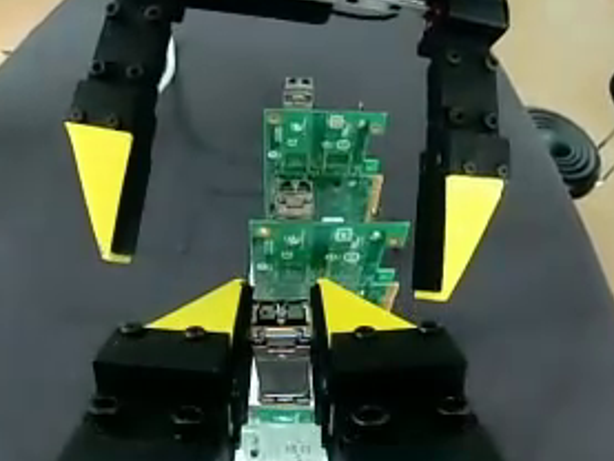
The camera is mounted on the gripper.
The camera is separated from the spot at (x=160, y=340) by 87 mm.
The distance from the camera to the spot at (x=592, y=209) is 1434 mm.
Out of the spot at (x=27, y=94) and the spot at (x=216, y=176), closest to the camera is the spot at (x=216, y=176).
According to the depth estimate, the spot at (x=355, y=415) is 73 mm from the camera.
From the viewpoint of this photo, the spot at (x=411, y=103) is 489 mm away.
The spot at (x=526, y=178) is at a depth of 415 mm.
